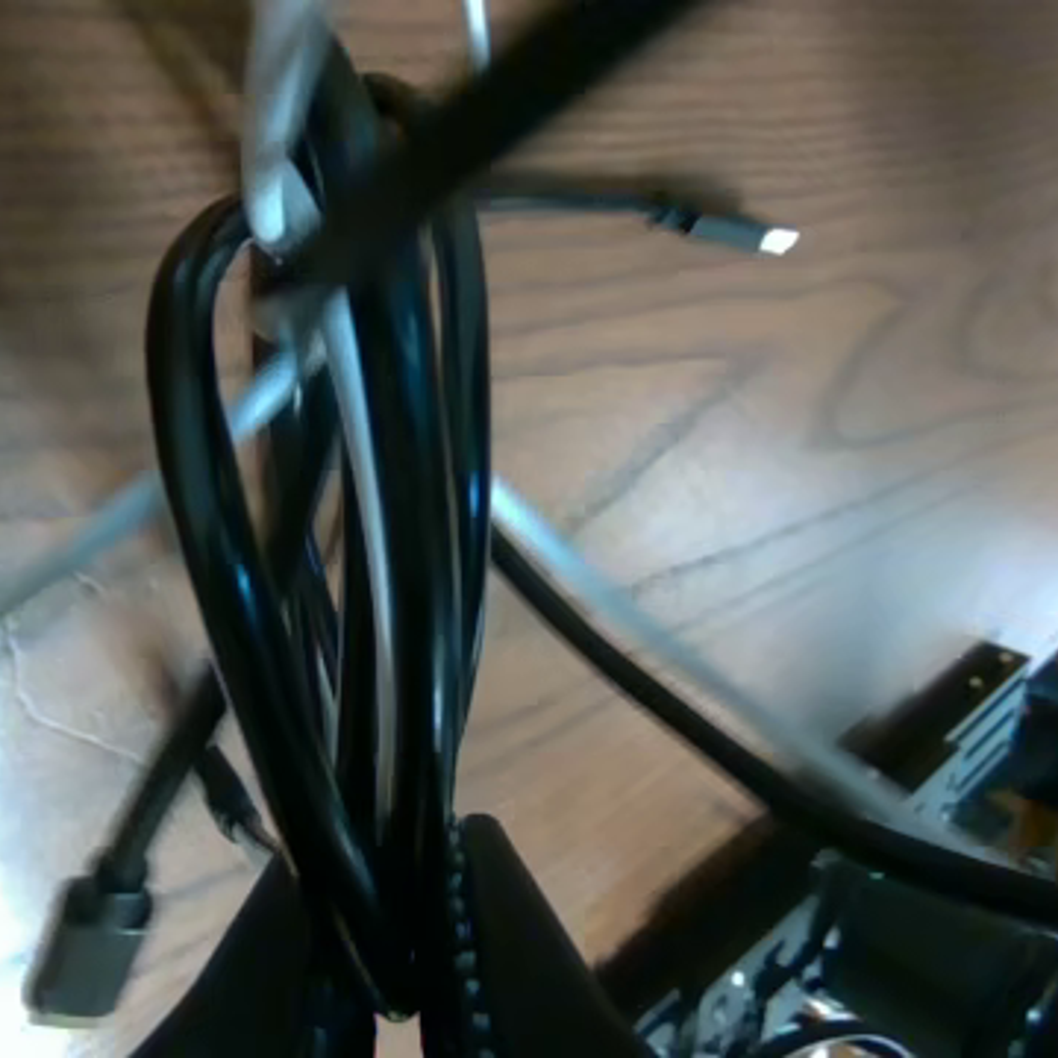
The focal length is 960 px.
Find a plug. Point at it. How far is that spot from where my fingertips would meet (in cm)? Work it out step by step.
Where the fingertips would meet: at (393, 868), depth ≈ 9.5 cm
Plug: at (92, 930), depth ≈ 17.7 cm
Ahead = object depth - fingertip depth = 17.7 - 9.5 = 8.2 cm
Right of the fingertips ≈ -5.7 cm
Down from the fingertips ≈ 4.1 cm
Total distance = sqrt(ahead^2 + right^2 + down^2) = sqrt(8.2^2 + (-5.7)^2 + 4.1^2) = 10.8 cm
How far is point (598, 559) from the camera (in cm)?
25.3
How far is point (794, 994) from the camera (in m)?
0.36
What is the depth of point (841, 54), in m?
0.25
